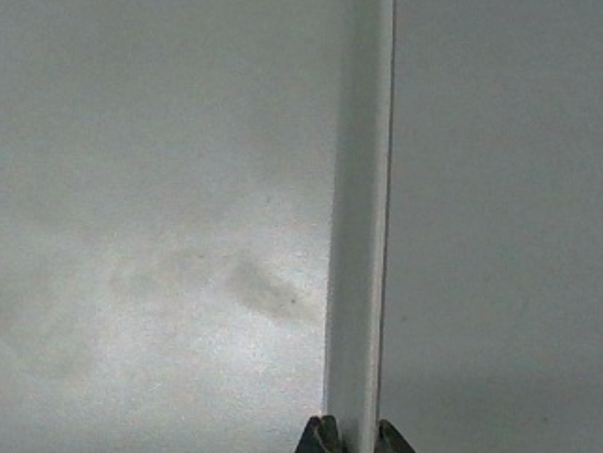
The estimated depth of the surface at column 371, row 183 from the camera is 118 millimetres.
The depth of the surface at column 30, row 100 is 135 millimetres.
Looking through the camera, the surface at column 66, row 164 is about 129 millimetres away.
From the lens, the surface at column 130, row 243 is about 121 millimetres away.
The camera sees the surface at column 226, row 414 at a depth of 108 millimetres.
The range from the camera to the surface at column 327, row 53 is 126 millimetres.
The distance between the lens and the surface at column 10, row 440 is 114 millimetres.
